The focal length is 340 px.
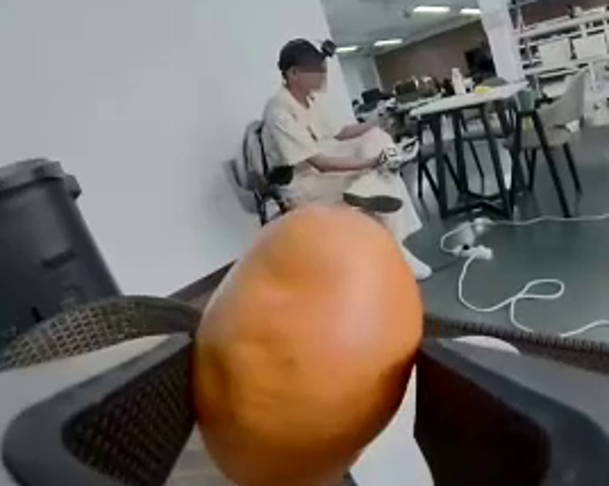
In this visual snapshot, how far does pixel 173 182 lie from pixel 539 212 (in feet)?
6.933

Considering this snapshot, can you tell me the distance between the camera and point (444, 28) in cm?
629.4

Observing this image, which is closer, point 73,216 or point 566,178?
point 73,216

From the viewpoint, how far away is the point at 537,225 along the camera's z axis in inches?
64.45

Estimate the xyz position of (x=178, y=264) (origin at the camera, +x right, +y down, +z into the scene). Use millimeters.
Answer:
(-742, 143, 2005)

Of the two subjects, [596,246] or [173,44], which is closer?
[596,246]

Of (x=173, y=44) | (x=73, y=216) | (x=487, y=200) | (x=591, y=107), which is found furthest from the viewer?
(x=591, y=107)

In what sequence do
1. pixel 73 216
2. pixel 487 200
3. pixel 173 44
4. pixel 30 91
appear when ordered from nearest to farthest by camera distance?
pixel 73 216
pixel 30 91
pixel 173 44
pixel 487 200

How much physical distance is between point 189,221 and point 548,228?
1.988 metres

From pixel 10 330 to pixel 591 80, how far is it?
14.976ft

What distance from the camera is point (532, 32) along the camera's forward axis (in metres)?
2.567

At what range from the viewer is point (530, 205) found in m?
1.859

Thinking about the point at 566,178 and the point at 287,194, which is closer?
the point at 287,194

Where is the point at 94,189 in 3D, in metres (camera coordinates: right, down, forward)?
(-1.077, -0.236, 1.596)

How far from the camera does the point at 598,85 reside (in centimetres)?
257.8

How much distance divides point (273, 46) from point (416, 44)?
625.8 cm

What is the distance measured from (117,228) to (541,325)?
6.394ft

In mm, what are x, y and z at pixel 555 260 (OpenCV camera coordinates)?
(1101, 119, 1348)

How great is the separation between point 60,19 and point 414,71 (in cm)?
762.4

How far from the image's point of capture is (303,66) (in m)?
1.352

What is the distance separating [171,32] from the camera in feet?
5.564

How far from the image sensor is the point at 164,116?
1.779 meters

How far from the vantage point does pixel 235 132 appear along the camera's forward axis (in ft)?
6.932
